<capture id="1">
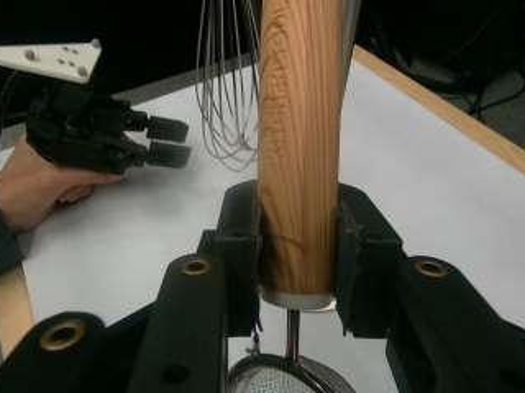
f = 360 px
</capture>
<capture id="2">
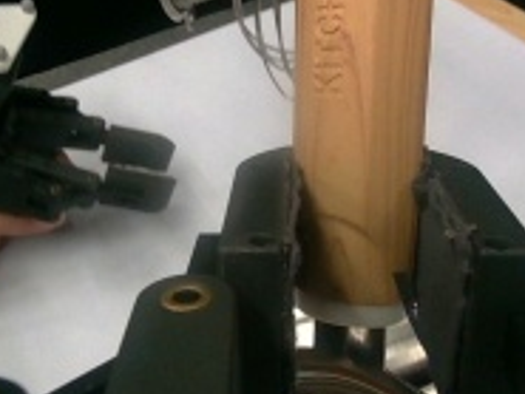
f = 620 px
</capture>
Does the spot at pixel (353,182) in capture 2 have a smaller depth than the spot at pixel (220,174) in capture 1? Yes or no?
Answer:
yes
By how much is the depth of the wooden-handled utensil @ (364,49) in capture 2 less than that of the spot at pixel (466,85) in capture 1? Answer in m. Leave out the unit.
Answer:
1.439
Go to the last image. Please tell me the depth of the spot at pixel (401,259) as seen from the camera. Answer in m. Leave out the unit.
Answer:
0.098
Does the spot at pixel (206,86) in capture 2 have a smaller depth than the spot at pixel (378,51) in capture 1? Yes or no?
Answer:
yes
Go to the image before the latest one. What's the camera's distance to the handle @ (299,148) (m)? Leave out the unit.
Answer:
0.092
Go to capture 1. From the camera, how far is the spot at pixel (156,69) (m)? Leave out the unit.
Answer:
1.381
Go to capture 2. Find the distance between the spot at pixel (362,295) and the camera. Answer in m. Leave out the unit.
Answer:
0.097
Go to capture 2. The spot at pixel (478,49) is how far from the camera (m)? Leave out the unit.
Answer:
0.491
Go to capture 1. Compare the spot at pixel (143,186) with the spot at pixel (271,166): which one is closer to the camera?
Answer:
spot at pixel (271,166)
